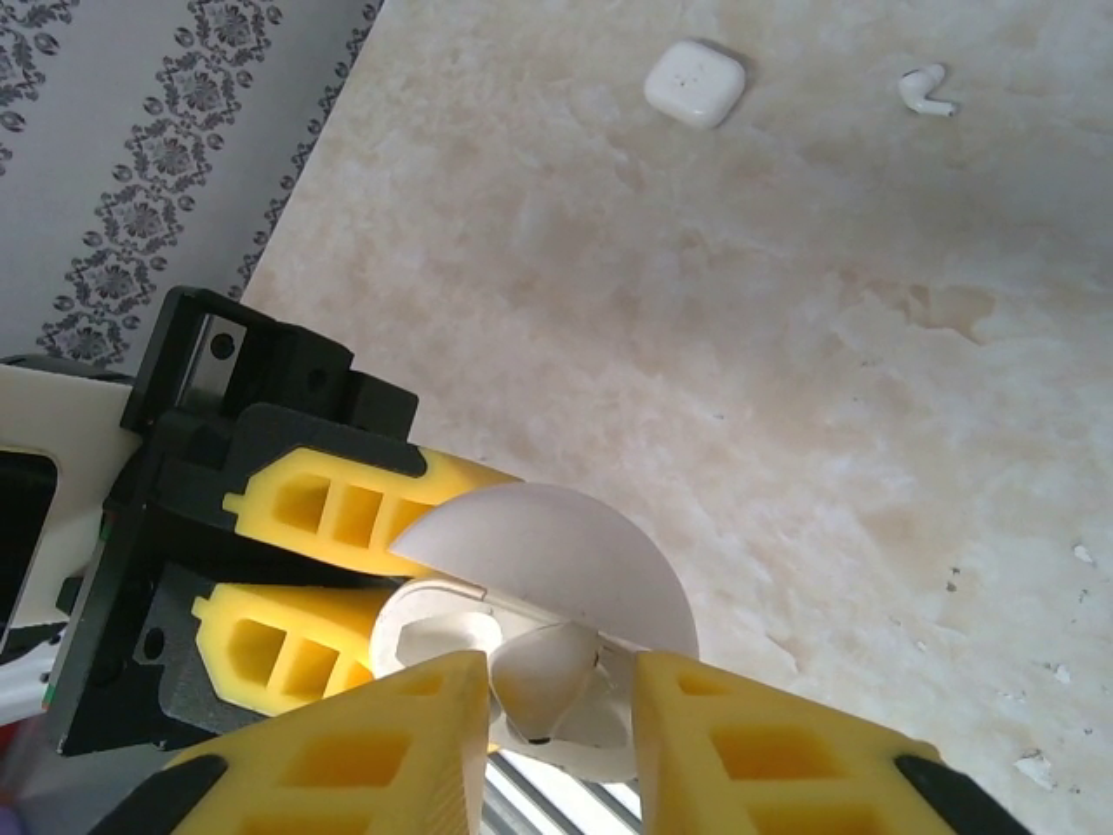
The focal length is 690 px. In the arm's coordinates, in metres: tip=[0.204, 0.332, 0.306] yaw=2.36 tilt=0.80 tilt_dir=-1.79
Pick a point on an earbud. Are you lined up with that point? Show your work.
Earbud: at (917, 82)
Spot straight below the gripper: (575, 678)
Gap right in the picture ≈ 0.064 m
Gap up in the picture ≈ 0.268 m
Picture right, in the arm's axes = (cos(yaw), sin(yaw)) = (cos(2.36), sin(2.36)) = (-0.710, 0.704)
Picture up, in the arm's axes = (-sin(yaw), cos(yaw)) = (-0.704, -0.710)
Move = gap right × picture right + gap up × picture up = 0.064 × (-0.710, 0.704) + 0.268 × (-0.704, -0.710) = (-0.234, -0.145) m
Target = tip + move = (0.204, 0.332) + (-0.234, -0.145) = (-0.030, 0.187) m
Distance to move = √((-0.234)² + (-0.145)²) = 0.275 m
Lined up (within 0.02 m)? 0.275 ≥ 0.02, so no
